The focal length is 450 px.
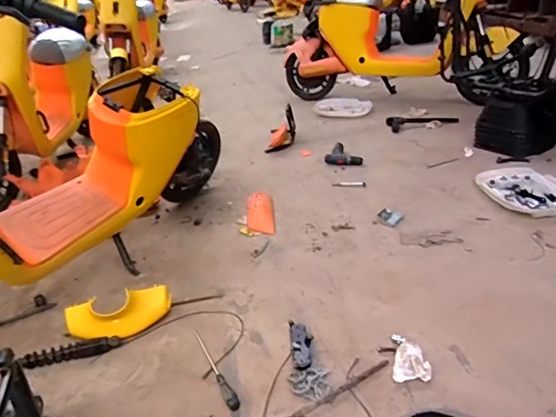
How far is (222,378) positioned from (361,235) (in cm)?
77.1

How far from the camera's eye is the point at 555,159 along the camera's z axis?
79.85 inches

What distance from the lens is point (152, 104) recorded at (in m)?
1.722

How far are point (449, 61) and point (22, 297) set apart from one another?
2.198m

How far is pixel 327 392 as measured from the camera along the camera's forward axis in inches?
41.78

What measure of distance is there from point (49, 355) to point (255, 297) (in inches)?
23.72

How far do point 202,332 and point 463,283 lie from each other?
2.562 feet

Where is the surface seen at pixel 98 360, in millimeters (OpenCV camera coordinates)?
(-499, 422, 1242)

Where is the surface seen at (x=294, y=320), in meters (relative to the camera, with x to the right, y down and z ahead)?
(0.048, 0.321, 1.304)

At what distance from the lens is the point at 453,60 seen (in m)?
2.386

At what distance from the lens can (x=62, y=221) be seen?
137.4 cm

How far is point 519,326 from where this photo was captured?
1.211 m

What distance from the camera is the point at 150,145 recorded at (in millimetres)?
1522

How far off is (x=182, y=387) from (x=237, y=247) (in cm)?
61.7

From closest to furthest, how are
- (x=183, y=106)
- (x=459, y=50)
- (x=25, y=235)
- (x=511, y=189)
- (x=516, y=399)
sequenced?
(x=516, y=399)
(x=25, y=235)
(x=183, y=106)
(x=511, y=189)
(x=459, y=50)

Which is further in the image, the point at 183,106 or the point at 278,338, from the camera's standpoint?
the point at 183,106

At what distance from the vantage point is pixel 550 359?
43.71 inches

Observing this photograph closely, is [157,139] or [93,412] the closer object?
[93,412]

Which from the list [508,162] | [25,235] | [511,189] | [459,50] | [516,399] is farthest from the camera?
[459,50]

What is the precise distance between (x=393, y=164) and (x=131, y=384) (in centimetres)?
152.1

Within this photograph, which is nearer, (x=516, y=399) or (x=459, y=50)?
(x=516, y=399)

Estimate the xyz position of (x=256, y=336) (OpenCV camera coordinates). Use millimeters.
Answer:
(-61, 356, 1258)

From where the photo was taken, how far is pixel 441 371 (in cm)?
110.7
